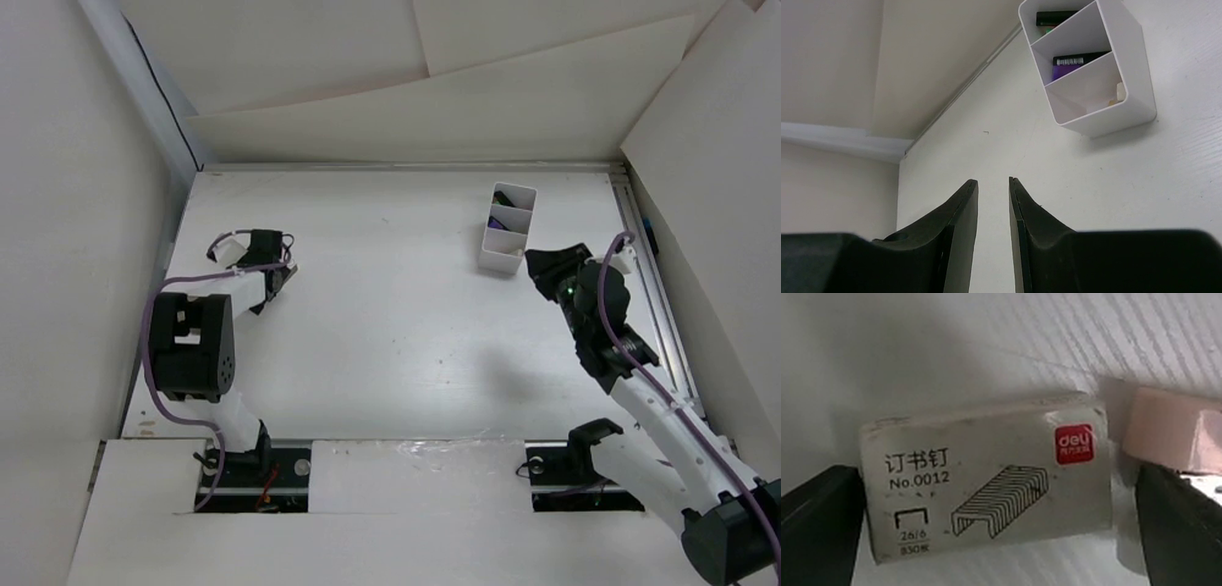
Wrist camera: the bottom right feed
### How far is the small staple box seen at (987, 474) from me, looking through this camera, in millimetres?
Close to 143 mm.

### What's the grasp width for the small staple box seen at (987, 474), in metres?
That'd be about 0.031 m.

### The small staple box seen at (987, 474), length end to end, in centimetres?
It comes to about 5.4 cm.

